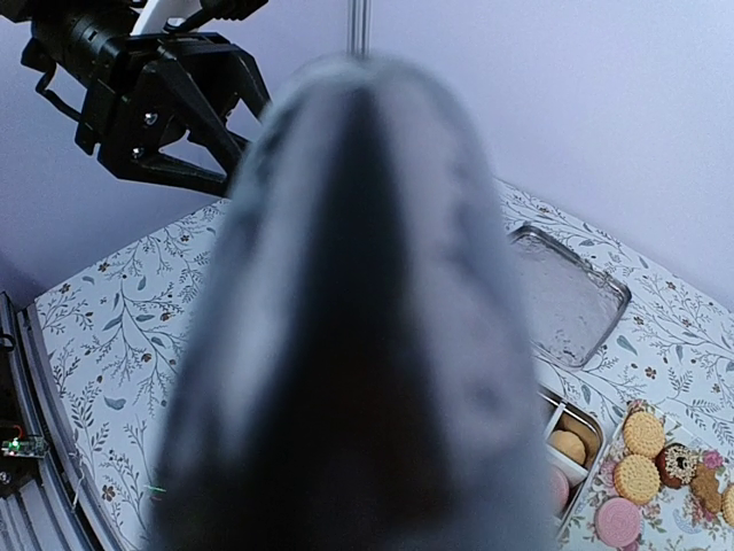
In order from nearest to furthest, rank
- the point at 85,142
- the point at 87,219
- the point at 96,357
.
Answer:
1. the point at 85,142
2. the point at 96,357
3. the point at 87,219

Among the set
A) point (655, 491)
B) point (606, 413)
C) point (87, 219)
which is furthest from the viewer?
point (87, 219)

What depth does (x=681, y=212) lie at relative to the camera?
1.456 feet

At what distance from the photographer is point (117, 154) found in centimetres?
16.2

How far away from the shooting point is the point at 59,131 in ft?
1.239

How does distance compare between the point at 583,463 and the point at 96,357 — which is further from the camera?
the point at 96,357

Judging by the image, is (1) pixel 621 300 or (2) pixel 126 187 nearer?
(1) pixel 621 300

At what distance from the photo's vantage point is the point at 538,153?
57.5 centimetres

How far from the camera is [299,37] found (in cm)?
59.1

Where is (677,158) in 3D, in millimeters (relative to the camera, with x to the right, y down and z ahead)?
(436, -161, 417)

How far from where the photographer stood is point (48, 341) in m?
0.345

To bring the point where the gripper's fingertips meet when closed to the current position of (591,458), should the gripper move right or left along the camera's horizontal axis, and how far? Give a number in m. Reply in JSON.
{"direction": "right", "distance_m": 0.173}

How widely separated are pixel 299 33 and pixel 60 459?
695 mm

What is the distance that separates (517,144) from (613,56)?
22.0 cm

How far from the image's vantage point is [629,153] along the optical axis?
1.533 feet

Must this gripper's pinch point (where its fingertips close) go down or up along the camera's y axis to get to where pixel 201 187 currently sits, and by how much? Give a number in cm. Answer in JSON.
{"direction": "up", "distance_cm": 9.5}

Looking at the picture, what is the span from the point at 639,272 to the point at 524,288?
0.689 feet

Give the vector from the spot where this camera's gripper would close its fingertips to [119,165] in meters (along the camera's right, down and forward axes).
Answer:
(-0.128, -0.107, 0.072)

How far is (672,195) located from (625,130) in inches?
4.69

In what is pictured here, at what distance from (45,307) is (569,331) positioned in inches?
25.25

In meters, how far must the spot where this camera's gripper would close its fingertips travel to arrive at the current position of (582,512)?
0.268

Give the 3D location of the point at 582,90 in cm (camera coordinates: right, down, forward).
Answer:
(31.3, -26.8, 47.2)

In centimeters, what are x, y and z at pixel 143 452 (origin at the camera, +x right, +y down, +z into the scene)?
(-19.3, 15.4, 27.3)

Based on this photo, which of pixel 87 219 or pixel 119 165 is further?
pixel 87 219

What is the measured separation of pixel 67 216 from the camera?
0.440 m

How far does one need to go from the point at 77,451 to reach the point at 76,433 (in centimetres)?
2.0

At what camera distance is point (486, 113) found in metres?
0.602
